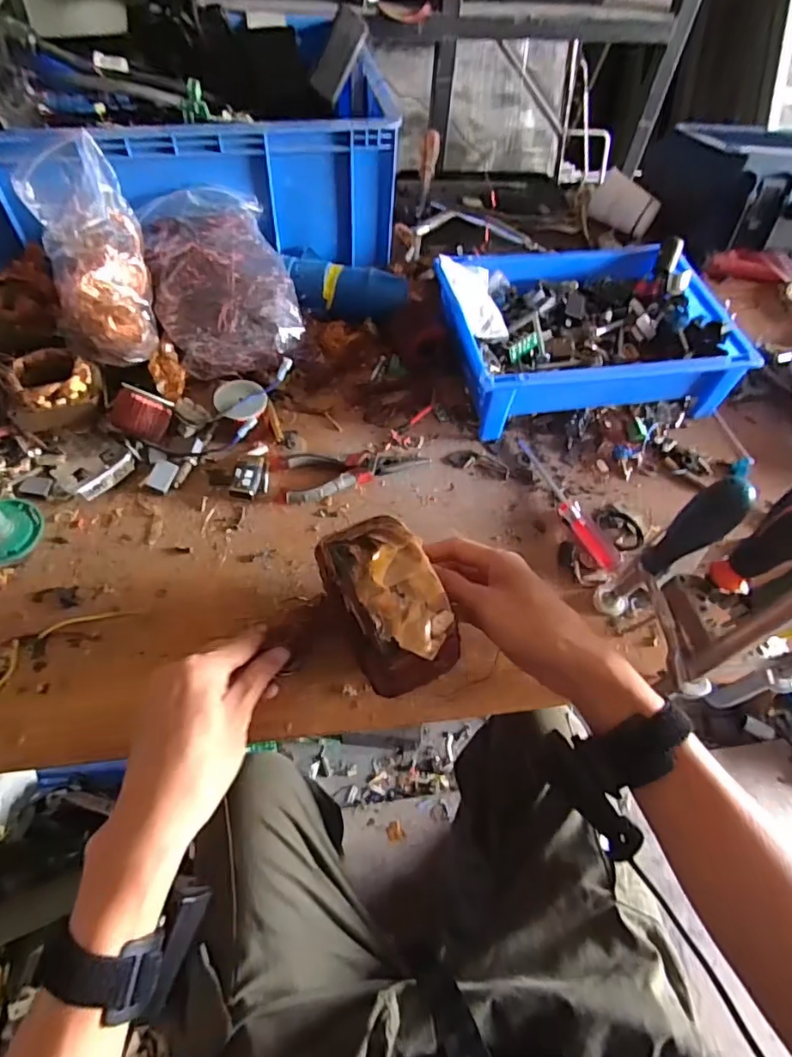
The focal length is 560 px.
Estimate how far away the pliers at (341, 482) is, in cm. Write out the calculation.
Opposite edges: (269, 472), (429, 460)
Physical span across the view ≈ 16.3 cm
Span in the image = √((429 - 269)² + (472 - 460)²) = 160 px
Depth = focal length × physical span / span in the image = 560 × 16.3 / 160 = 57.0 cm
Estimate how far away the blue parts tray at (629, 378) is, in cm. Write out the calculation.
Opposite edges: (462, 374), (752, 343)
Physical span across the view ≈ 33.9 cm
Span in the image = √((752 - 462)² + (374 - 343)²) = 292 px
Depth = focal length × physical span / span in the image = 560 × 33.9 / 292 = 65.0 cm
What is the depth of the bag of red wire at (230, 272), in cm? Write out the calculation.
Opposite edges: (196, 188), (245, 377)
Physical span across the view ≈ 21.5 cm
Span in the image = √((245 - 196)² + (377 - 188)²) = 195 px
Depth = focal length × physical span / span in the image = 560 × 21.5 / 195 = 61.7 cm
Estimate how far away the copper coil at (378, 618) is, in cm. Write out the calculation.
Opposite edges: (354, 523), (427, 684)
Physical span across the view ≈ 12.5 cm
Span in the image = √((427 - 354)² + (684 - 523)²) = 177 px
Depth = focal length × physical span / span in the image = 560 × 12.5 / 177 = 39.5 cm
